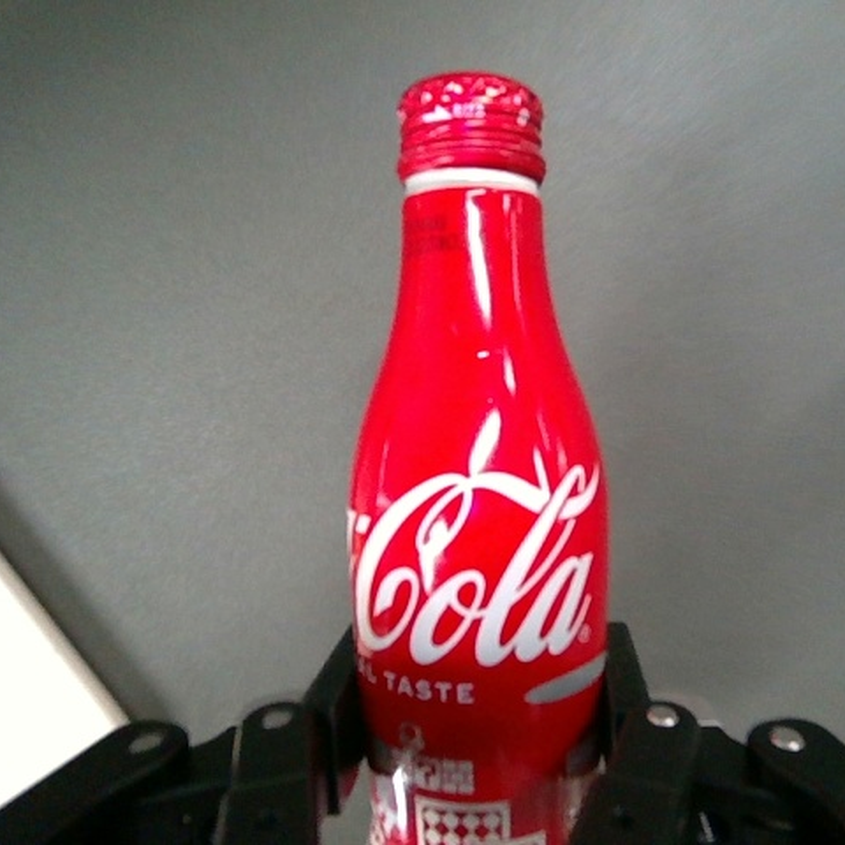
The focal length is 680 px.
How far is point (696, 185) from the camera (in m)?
0.23
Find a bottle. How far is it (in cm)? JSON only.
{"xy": [481, 493], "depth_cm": 11.0}
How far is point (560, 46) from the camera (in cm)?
22.5
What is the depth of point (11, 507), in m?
0.23
